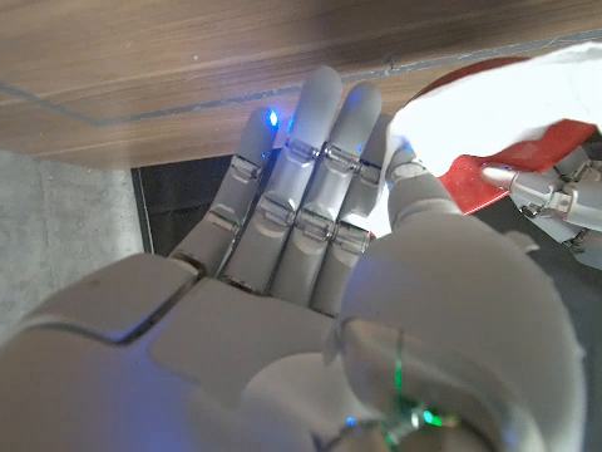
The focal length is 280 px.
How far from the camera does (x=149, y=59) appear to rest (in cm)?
27.4

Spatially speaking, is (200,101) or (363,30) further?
(200,101)

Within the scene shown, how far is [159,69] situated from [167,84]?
0.032 m

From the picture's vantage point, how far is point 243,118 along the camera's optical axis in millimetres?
441

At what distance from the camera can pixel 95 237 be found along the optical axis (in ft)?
2.068

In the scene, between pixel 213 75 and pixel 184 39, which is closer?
pixel 184 39

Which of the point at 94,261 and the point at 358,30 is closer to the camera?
the point at 358,30

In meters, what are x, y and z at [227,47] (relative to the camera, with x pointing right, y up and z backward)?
(-0.068, 0.152, -0.264)

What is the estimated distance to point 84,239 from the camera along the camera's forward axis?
0.607 m

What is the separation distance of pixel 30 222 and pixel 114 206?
177 mm

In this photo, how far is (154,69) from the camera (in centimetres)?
29.1

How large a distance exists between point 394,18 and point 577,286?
56.3 cm

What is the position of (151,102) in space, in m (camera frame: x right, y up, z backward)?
(-0.189, 0.143, -0.360)

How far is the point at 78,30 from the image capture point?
0.229 m

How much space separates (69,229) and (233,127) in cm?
40.7

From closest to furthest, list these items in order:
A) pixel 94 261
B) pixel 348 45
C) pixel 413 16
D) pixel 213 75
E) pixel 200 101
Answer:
pixel 413 16 < pixel 348 45 < pixel 213 75 < pixel 200 101 < pixel 94 261

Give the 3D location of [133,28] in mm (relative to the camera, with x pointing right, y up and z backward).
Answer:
(-135, 146, -232)

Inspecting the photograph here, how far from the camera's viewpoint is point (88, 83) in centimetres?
30.7

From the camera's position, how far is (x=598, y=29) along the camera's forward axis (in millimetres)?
290

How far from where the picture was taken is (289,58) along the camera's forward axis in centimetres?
29.1

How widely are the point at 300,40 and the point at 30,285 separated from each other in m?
0.601

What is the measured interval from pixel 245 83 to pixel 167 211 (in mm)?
487

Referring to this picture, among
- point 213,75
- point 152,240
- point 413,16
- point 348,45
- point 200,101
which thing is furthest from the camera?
point 152,240
